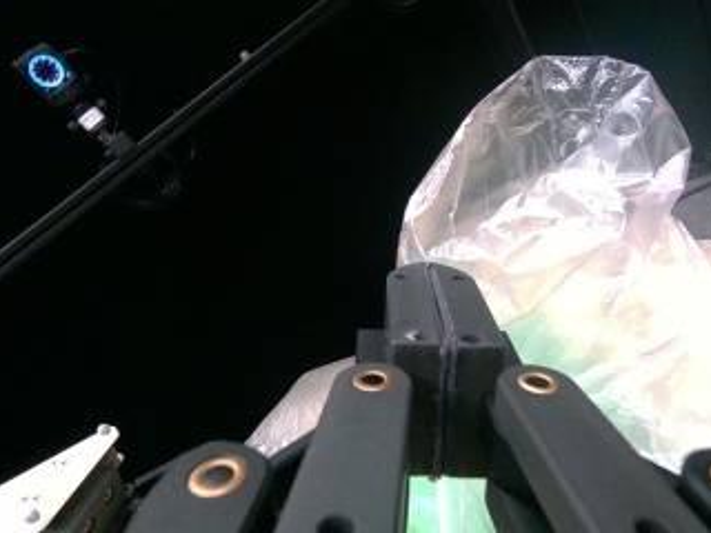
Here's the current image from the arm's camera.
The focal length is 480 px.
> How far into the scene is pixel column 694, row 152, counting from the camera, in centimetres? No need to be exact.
About 145 centimetres
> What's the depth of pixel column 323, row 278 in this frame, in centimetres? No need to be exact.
About 125 centimetres
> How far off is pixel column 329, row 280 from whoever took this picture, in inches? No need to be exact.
About 50 inches
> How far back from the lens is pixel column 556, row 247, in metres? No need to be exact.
About 0.16 metres
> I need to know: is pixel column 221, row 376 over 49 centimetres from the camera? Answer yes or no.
Yes
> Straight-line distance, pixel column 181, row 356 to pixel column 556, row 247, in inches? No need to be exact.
About 42 inches
